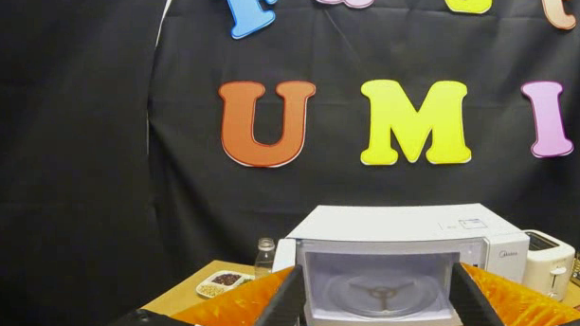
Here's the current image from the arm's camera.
range to the small dish at column 223, row 282	696mm
range to the turntable at column 381, row 293	523mm
range to the toaster at column 549, row 262	378mm
range to the spot at column 471, row 54	774mm
range to the spot at column 411, row 41	828mm
range to the spot at column 215, row 220	918mm
